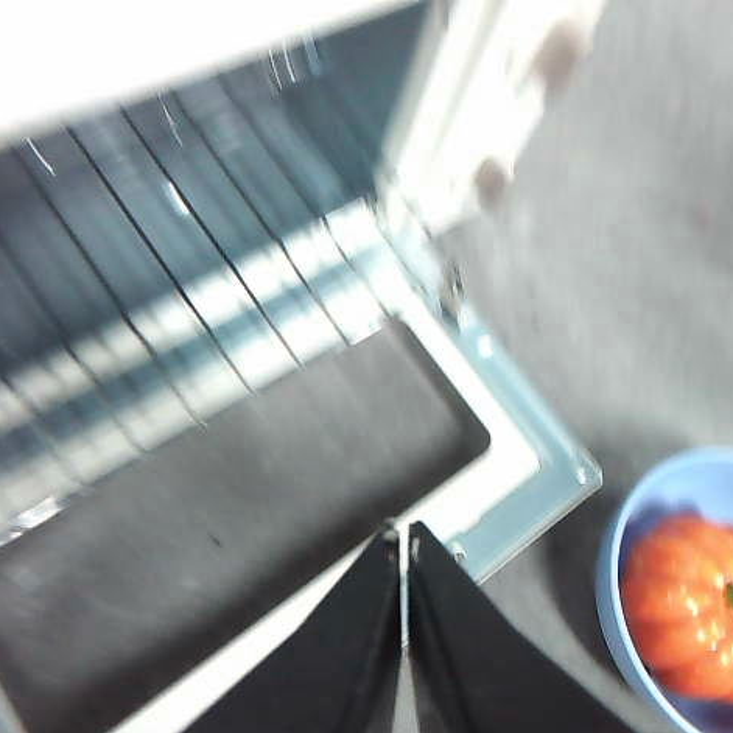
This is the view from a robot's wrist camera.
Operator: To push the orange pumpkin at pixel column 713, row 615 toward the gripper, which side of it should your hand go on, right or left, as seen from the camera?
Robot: right
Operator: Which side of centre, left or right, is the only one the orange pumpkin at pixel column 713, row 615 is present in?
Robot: right
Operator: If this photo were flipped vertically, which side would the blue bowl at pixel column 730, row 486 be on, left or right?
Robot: right
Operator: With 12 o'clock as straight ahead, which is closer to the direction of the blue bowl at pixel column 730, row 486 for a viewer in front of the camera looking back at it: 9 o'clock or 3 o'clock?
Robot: 9 o'clock
